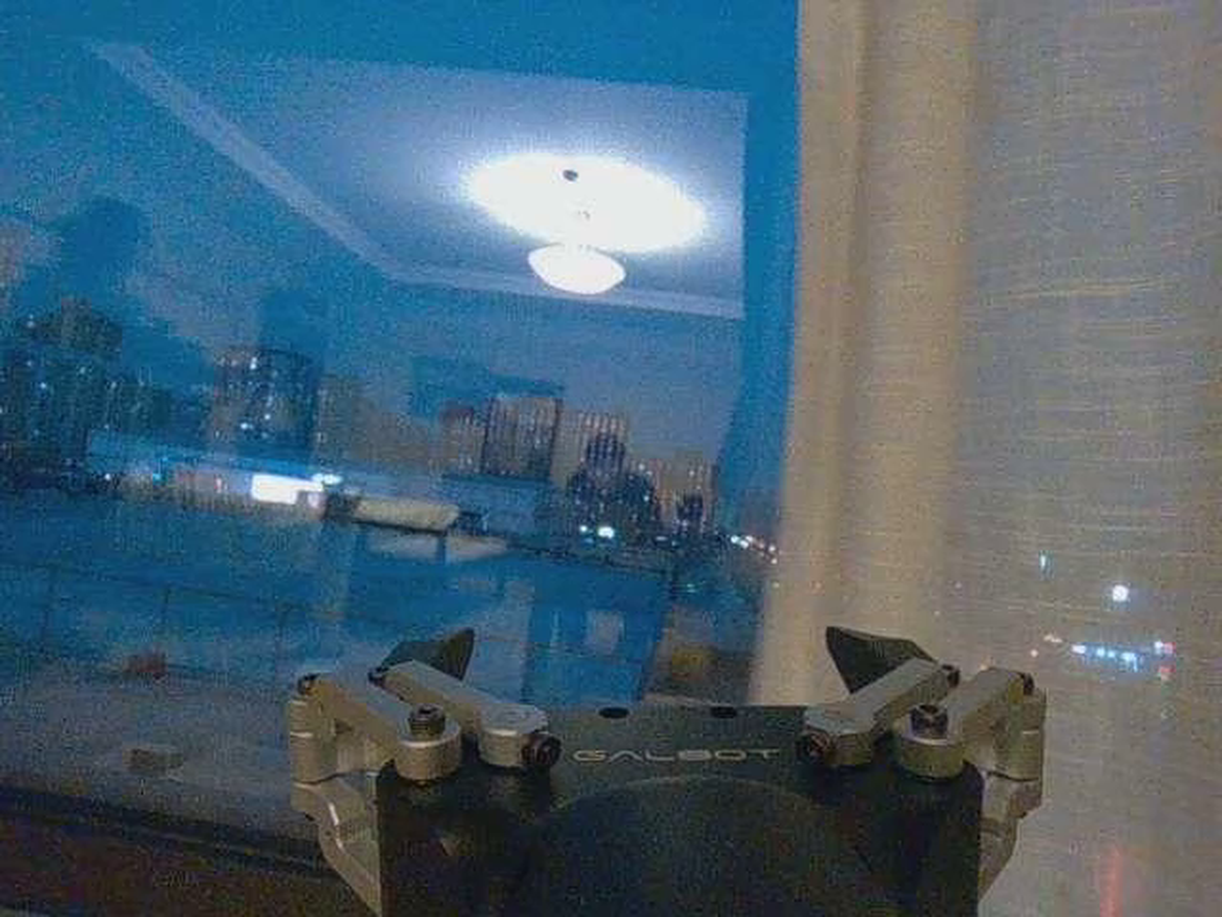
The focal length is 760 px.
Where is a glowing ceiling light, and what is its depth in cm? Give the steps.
Position in the image: (575, 268)
Edges: (529, 260), (620, 278)
Span in the image = sqrt((620 - 529)^2 + (278 - 260)^2) = 93 px
Physical span: about 7.0 cm
Distance = focal length * physical span / span in the image = 760 * 7.0 / 93 = 57.2 cm
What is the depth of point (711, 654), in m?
0.546
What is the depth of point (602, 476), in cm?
55.3
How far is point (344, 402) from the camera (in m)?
0.568
